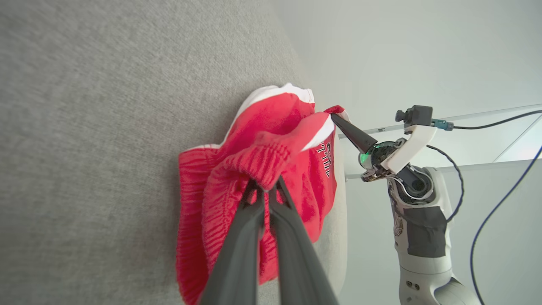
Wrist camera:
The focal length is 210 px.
Estimate how far from the lens the surface at 137,184 is.
A) 2 inches
B) 7 inches
C) 4 inches
D) 3 inches
C
Find the depth of the surface at 86,242.
A) 2 inches
B) 3 inches
B
is the camera less than 5 inches away from the surface at 282,81
A) No
B) Yes
A
For this image, determine the depth of the surface at 314,32.
A) 27 inches
B) 13 inches
A
Answer this for the image: the surface at 72,27 closer to the camera than the surface at 166,156?
A) Yes
B) No
A
Camera distance of the surface at 167,163?
A) 7 inches
B) 3 inches
C) 5 inches
D) 11 inches
C
Measure how far the surface at 72,27 and the surface at 167,163 are from each other.
A) 3 inches
B) 5 inches
C) 7 inches
D) 11 inches
A
